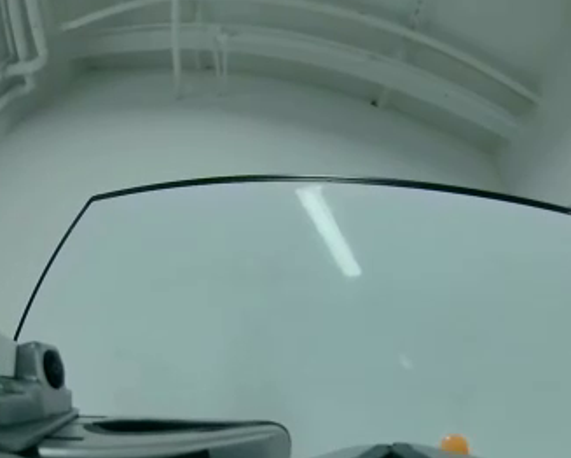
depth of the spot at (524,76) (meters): 1.42
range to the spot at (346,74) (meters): 1.94
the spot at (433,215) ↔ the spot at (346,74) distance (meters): 1.94
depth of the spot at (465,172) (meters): 1.57
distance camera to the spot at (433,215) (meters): 0.38
